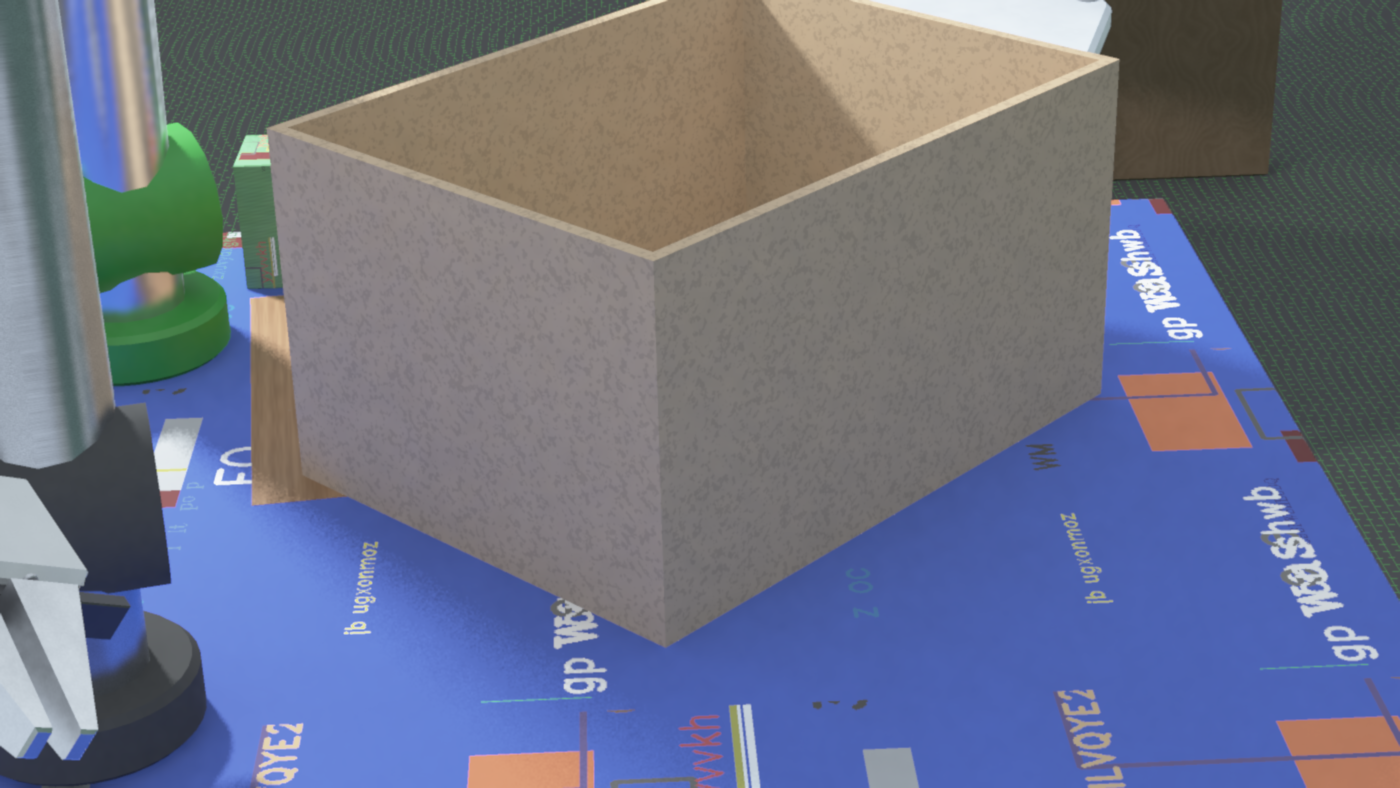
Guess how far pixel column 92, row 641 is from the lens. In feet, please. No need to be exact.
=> approximately 4 ft
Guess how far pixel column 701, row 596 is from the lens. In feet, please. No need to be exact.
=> approximately 4 ft
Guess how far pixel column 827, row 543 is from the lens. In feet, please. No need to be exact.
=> approximately 5 ft
